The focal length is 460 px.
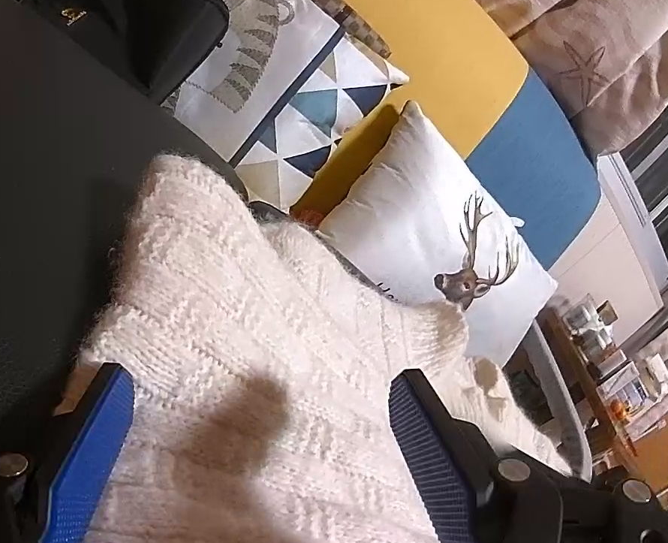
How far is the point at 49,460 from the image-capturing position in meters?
0.07

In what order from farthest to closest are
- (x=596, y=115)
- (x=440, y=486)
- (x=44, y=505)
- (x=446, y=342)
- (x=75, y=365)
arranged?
(x=596, y=115)
(x=446, y=342)
(x=75, y=365)
(x=440, y=486)
(x=44, y=505)

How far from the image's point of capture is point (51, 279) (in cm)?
12.6

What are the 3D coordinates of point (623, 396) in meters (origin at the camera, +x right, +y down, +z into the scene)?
(0.930, 0.390, 1.213)

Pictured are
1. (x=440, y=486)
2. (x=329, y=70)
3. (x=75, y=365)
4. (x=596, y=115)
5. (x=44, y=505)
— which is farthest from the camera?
(x=596, y=115)

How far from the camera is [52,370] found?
10.8 centimetres

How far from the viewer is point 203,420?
4.72 inches

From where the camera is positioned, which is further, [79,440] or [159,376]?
[159,376]

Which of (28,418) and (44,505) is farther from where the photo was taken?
(28,418)

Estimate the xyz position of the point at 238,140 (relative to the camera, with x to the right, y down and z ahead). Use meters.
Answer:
(-0.131, -0.184, 0.619)

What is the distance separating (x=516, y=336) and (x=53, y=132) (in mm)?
903

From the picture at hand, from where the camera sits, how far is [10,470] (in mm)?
64

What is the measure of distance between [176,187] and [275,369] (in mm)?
68

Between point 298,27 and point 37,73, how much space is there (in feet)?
1.56

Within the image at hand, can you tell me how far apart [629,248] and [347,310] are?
146.8cm

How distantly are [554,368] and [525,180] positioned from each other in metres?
0.39

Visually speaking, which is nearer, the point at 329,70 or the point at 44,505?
the point at 44,505

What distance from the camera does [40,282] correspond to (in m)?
0.12

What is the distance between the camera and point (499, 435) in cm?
31.6

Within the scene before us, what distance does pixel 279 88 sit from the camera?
23.65 inches

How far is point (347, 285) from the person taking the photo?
24.2cm

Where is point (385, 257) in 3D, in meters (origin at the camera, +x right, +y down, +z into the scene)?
(0.082, -0.022, 0.735)

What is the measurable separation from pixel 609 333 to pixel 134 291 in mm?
1481
